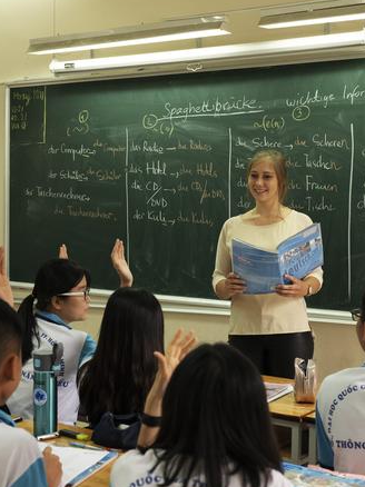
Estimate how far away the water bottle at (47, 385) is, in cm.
255.3
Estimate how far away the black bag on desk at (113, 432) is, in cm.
244.7
